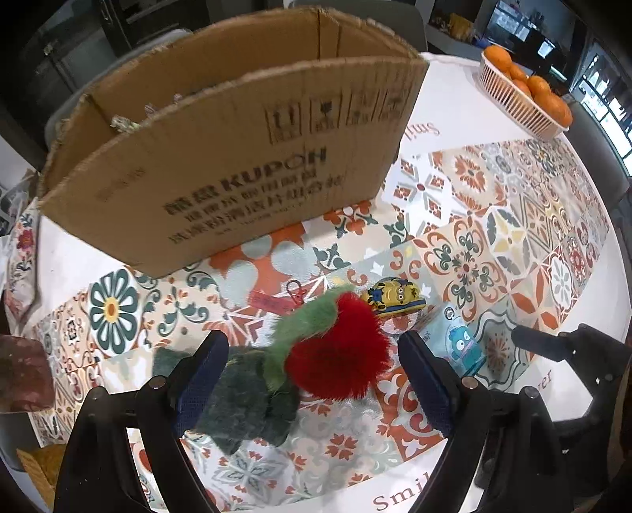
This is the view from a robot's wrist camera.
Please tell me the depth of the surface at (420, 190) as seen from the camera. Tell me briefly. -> Looks like 23.8 cm.
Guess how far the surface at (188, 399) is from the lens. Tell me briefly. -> Maybe 7.1 cm.
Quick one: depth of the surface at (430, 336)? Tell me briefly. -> It's roughly 17.0 cm from the lens.
